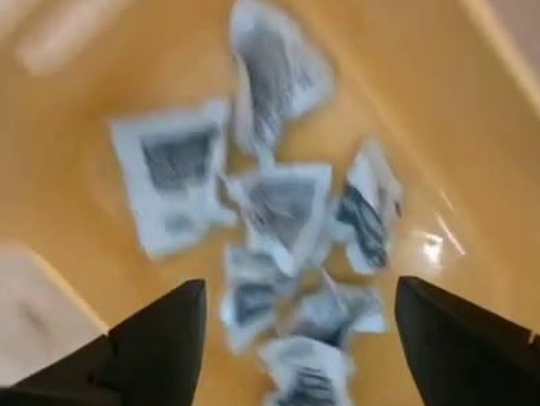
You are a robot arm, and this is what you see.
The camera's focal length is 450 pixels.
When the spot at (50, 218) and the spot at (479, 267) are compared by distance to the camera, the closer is the spot at (50, 218).
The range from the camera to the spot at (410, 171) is 186 millimeters.
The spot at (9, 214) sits 144 millimeters from the camera.
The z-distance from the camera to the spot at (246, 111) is 175 millimeters.
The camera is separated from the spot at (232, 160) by 184 millimeters.
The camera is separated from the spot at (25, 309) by 201 millimeters.
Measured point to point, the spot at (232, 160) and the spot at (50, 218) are 72 millimeters apart.
